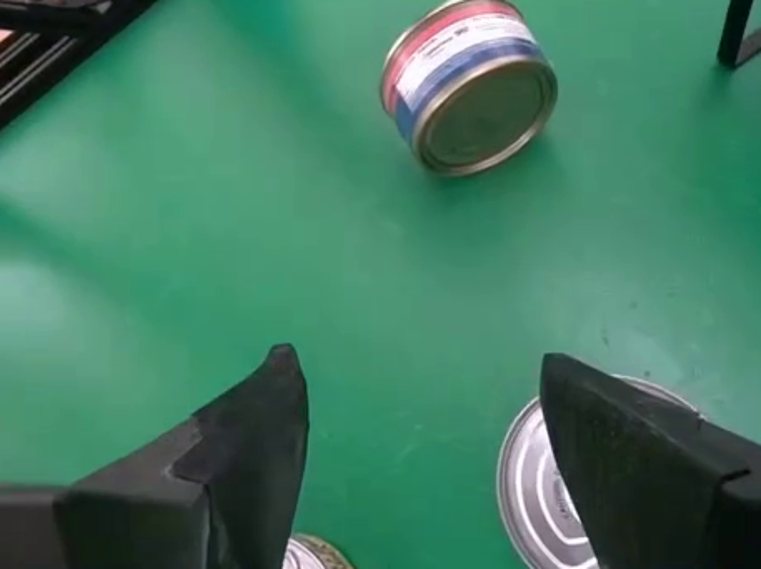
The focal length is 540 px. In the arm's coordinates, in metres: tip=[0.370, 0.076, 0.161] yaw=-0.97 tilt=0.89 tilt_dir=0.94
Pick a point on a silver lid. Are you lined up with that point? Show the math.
Silver lid: at (538, 491)
Where the gripper would land if lowered straight down: (527, 462)
Error right in the picture ~ 0.003 m
Error up in the picture ~ -0.011 m
Picture right, in the arm's axes = (cos(yaw), sin(yaw)) = (cos(-0.97), sin(-0.97)) = (0.565, -0.825)
Picture up, in the arm's axes = (-sin(yaw), cos(yaw)) = (0.825, 0.565)
Move = error right * picture right + error up * picture up = 0.003 * (0.565, -0.825) + (-0.011) * (0.825, 0.565) = (-0.007, -0.009) m
Goal = tip + move = (0.370, 0.076) + (-0.007, -0.009) = (0.363, 0.067) m
Length of the move = sqrt((-0.007)**2 + (-0.009)**2) = 0.011 m
Lined up (within 0.02 m)? 0.011 < 0.02, so yes
